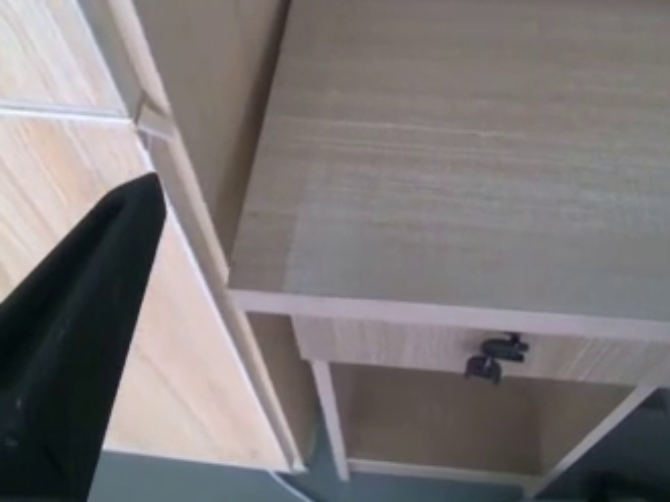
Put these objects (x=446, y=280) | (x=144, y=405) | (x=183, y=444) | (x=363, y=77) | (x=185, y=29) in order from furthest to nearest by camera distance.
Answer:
(x=183, y=444), (x=144, y=405), (x=363, y=77), (x=446, y=280), (x=185, y=29)

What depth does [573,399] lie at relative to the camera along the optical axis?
0.772 metres

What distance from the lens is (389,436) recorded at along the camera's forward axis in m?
0.942

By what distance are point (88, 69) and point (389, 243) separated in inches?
7.71

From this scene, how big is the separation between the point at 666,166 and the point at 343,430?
0.491 m

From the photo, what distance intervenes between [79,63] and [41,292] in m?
0.222

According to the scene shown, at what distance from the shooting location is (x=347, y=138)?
450 mm

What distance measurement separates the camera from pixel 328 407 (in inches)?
27.34

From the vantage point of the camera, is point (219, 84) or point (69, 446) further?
point (219, 84)

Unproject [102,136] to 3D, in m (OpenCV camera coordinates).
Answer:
(-0.115, -0.056, 0.334)

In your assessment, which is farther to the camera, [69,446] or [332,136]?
[332,136]

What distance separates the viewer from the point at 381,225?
414 millimetres

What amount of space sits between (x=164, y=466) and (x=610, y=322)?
2.752 feet

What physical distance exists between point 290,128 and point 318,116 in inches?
0.86

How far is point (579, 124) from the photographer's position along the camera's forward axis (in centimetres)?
45.0

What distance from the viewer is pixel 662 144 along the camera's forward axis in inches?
17.30

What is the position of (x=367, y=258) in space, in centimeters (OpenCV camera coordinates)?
(2.0, 0.5, 40.3)

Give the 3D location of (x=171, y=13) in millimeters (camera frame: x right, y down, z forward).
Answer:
(-79, -115, 323)

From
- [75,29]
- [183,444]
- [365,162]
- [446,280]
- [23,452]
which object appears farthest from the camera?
[183,444]

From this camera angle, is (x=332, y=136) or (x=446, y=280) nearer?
(x=446, y=280)

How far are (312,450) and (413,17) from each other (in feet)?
2.418

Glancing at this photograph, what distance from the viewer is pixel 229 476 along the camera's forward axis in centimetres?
103.8

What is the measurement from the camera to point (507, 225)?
41.0cm
